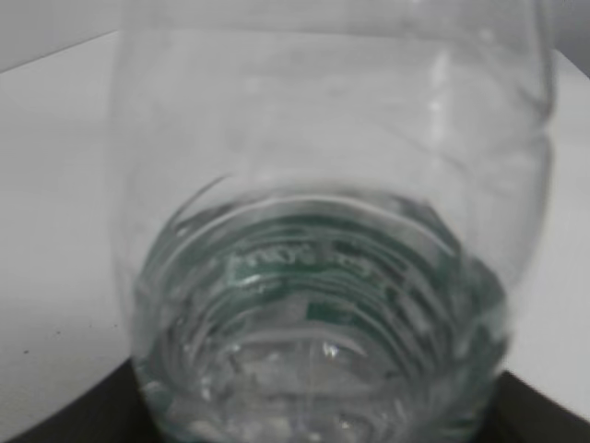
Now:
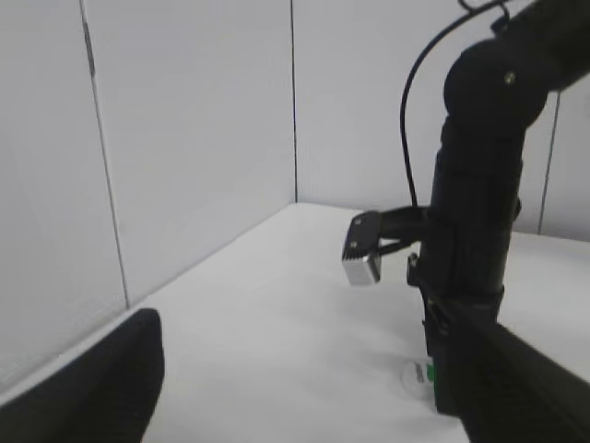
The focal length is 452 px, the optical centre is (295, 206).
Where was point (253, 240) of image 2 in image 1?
[85, 49]
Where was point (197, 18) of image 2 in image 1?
out of view
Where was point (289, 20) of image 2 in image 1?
out of view
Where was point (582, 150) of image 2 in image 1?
out of view
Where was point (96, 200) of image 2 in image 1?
out of view
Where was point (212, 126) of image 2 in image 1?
out of view
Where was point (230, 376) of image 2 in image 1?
[41, 157]
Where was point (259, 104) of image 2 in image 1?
out of view
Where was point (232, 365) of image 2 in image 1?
[45, 148]
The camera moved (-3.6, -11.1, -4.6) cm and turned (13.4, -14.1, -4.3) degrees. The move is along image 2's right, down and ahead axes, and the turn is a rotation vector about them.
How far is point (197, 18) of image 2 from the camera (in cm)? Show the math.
In image 1: out of view, so can't triangulate
Depth by eye ≈ 53.2 cm
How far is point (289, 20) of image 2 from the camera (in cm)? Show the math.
In image 1: out of view, so can't triangulate
Depth by eye ≈ 72.0 cm
